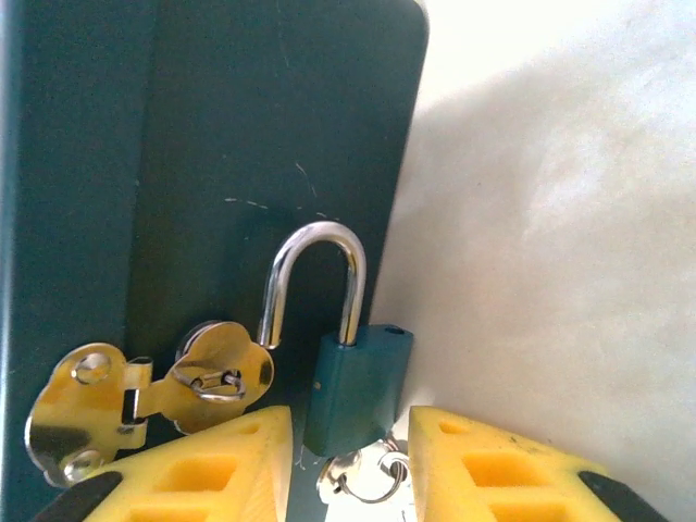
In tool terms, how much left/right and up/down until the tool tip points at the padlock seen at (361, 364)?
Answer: 0.2 centimetres right, 1.6 centimetres up
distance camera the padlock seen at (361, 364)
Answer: 8.7 centimetres
